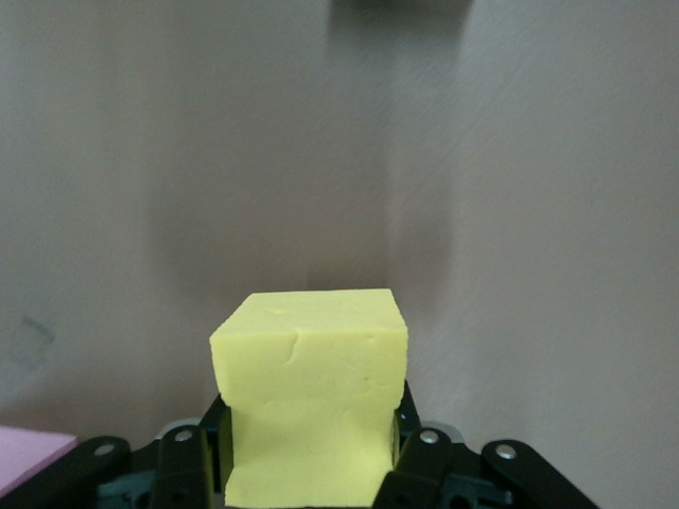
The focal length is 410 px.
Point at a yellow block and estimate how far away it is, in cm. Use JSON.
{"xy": [310, 363], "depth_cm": 12.5}
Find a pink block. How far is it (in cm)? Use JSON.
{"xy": [27, 451], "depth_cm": 20.3}
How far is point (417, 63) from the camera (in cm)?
18.8
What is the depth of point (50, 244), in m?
0.210
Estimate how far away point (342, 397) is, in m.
0.128
